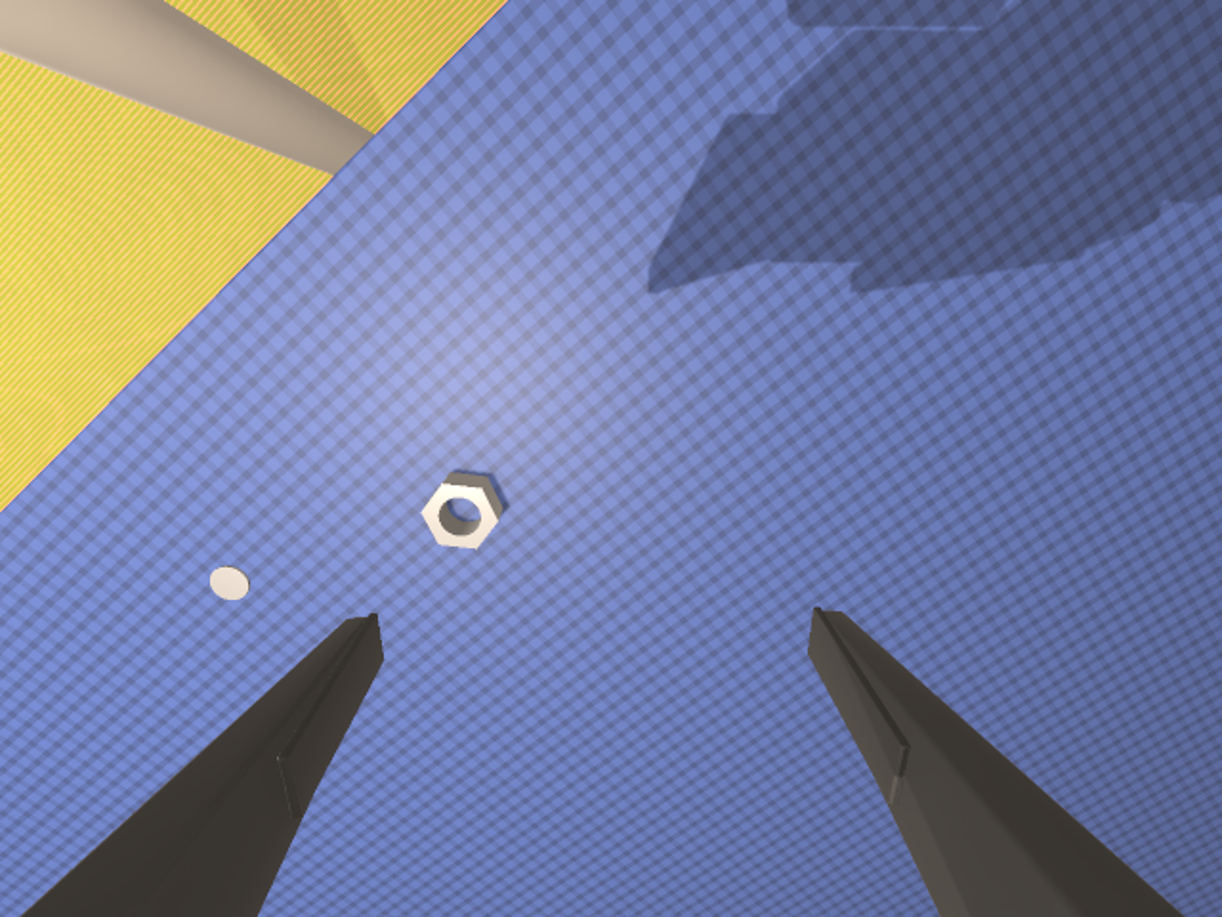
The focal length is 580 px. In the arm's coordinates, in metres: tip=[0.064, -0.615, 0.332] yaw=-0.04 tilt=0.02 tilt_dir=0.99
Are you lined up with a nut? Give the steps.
Nut: pixel (453, 526)
Where the gripper would land: (591, 380)
Gap right in the image ~ -0.084 m
Gap up in the image ~ -0.085 m
Image right, in the arm's axes = (cos(yaw), sin(yaw)) = (cos(-0.04), sin(-0.04)) = (0.999, -0.040)
Image up, in the arm's axes = (-sin(yaw), cos(yaw)) = (0.040, 0.999)
Move = gap right * image right + gap up * image up = -0.084 * (0.999, -0.040) + (-0.085) * (0.040, 0.999) = (-0.087, -0.082) m
New position = tip + move = (0.064, -0.615) + (-0.087, -0.082) = (-0.023, -0.697) m
Length of the move = sqrt((-0.087)**2 + (-0.082)**2) = 0.120 m
Lined up (within 0.02 m)? 0.120 >= 0.02, so no
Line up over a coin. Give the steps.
Coin: pixel (230, 583)
Where the gripper would land: (591, 380)
Gap right in the image ~ -0.227 m
Gap up in the image ~ -0.127 m
Image right, in the arm's axes = (cos(yaw), sin(yaw)) = (cos(-0.04), sin(-0.04)) = (0.999, -0.040)
Image up, in the arm's axes = (-sin(yaw), cos(yaw)) = (0.040, 0.999)
Move = gap right * image right + gap up * image up = -0.227 * (0.999, -0.040) + (-0.127) * (0.040, 0.999) = (-0.232, -0.118) m
New position = tip + move = (0.064, -0.615) + (-0.232, -0.118) = (-0.168, -0.733) m
Length of the move = sqrt((-0.232)**2 + (-0.118)**2) = 0.260 m
Lined up before moving (within 0.02 m)? 0.260 >= 0.02, so no
